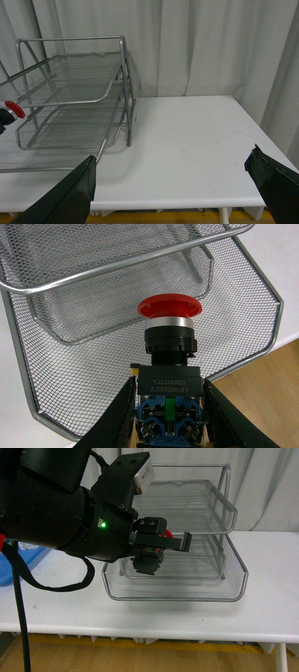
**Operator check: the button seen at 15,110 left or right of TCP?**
left

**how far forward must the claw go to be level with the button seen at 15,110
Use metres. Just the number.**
0.214

